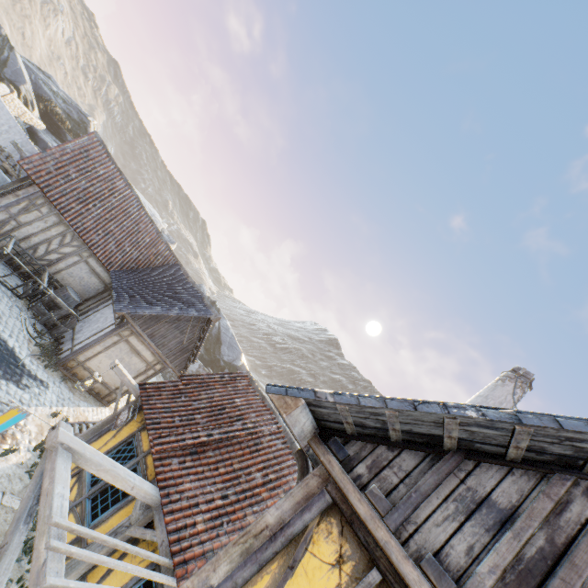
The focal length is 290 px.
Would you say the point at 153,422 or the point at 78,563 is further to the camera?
the point at 153,422

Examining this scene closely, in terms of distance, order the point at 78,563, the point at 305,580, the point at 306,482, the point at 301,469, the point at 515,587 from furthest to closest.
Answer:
the point at 78,563 → the point at 301,469 → the point at 306,482 → the point at 305,580 → the point at 515,587

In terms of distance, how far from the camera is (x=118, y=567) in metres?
4.08

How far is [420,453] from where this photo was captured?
281 centimetres

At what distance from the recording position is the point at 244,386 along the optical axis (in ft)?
34.7

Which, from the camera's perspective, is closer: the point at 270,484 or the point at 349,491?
the point at 349,491

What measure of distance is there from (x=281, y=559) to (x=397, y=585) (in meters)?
1.02

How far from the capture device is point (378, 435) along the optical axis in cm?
297

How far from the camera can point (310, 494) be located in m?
3.06

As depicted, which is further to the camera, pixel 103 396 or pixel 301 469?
pixel 103 396

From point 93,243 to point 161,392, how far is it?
9024 millimetres

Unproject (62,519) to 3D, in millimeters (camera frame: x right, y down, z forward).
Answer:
(-2904, 2835, 3695)

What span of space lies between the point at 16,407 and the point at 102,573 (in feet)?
13.4

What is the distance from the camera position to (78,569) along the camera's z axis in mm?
5707

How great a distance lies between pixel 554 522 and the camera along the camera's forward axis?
2.21 m

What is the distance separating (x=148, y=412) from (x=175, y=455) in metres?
1.55

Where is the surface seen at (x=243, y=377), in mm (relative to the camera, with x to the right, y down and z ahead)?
(-1904, 3104, 10977)

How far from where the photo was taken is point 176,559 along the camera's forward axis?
17.2ft

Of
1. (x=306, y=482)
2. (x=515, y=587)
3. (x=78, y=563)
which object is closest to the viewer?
(x=515, y=587)

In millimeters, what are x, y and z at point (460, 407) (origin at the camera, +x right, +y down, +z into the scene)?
(1349, 918, 2379)

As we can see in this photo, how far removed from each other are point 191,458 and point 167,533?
5.87ft

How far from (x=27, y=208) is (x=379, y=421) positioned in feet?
51.4

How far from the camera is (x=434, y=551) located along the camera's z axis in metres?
2.28
